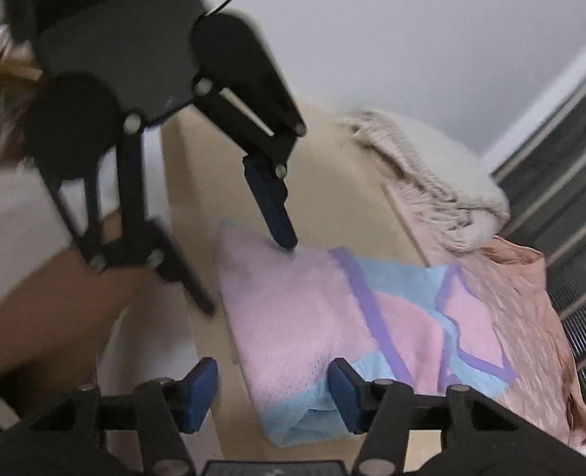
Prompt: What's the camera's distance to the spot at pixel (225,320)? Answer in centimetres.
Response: 18.3 centimetres

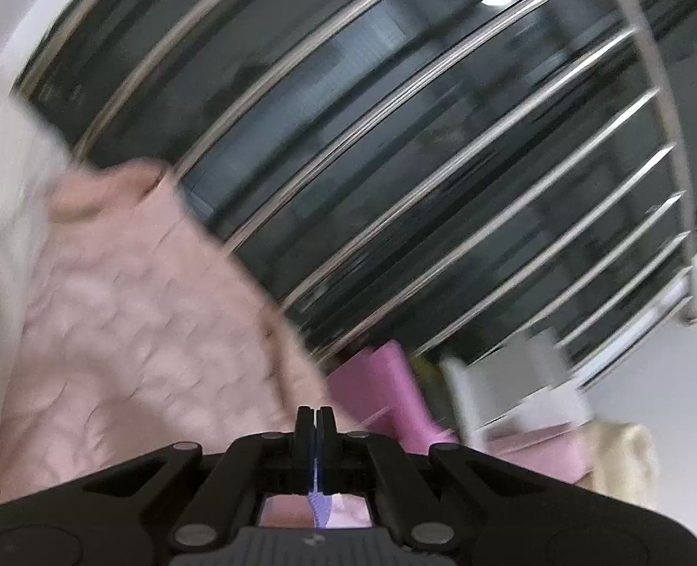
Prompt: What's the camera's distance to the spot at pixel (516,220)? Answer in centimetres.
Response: 68.6 centimetres

